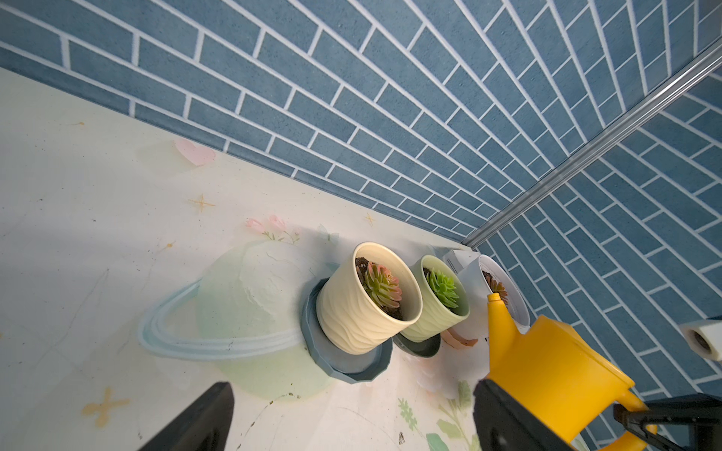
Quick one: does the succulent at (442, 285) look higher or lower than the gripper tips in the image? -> higher
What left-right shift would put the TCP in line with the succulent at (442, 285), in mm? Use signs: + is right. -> 133
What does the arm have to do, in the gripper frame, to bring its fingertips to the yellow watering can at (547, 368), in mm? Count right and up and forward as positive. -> (207, -144, 118)
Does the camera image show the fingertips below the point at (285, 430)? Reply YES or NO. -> NO
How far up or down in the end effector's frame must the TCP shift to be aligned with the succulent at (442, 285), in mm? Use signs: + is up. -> -137
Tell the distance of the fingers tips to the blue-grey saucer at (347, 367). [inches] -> 9.2
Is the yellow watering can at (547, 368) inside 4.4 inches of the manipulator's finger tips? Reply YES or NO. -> NO
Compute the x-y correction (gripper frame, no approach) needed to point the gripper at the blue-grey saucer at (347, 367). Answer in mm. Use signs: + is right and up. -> (-6, -181)
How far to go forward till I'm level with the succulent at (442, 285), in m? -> 0.244
